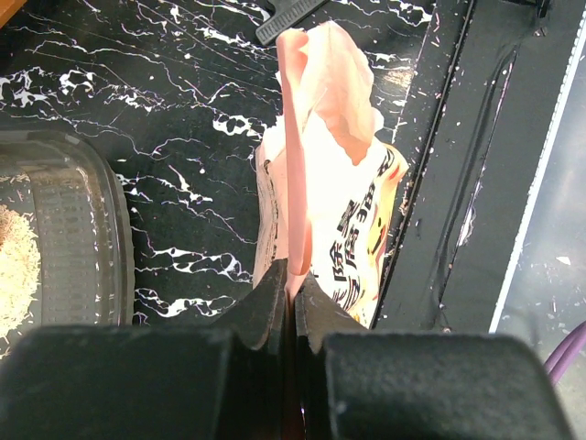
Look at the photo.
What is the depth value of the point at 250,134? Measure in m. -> 0.410 metres.
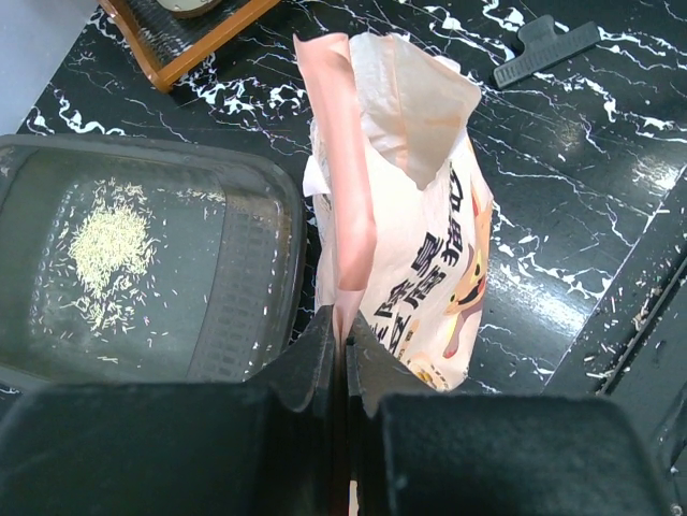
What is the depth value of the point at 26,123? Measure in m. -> 0.560 metres.
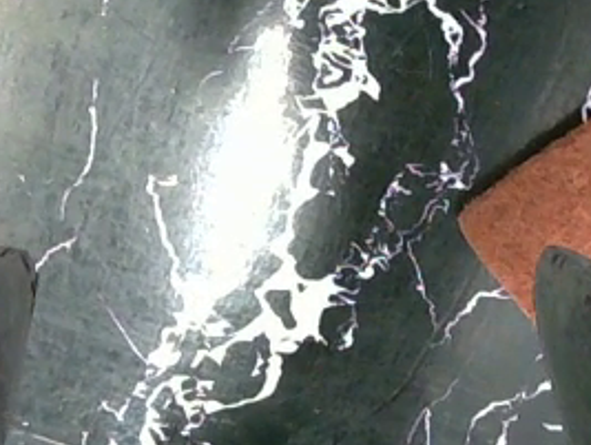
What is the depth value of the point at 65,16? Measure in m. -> 0.294 metres.
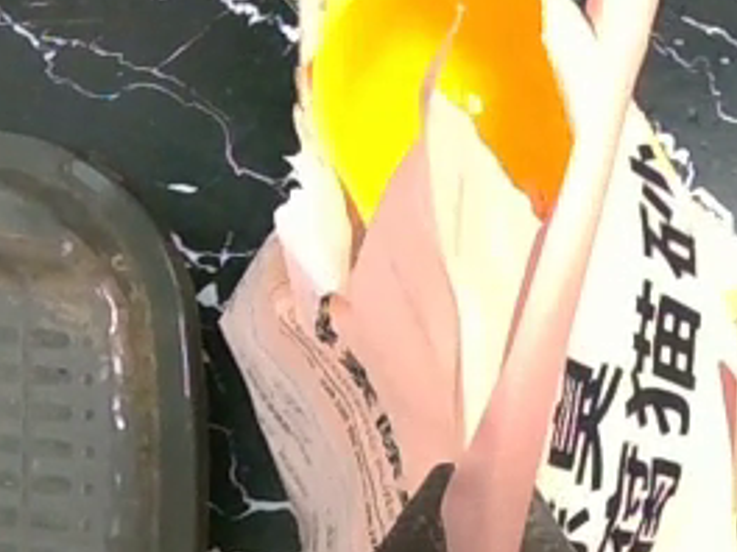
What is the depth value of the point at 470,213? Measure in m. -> 0.148 metres.
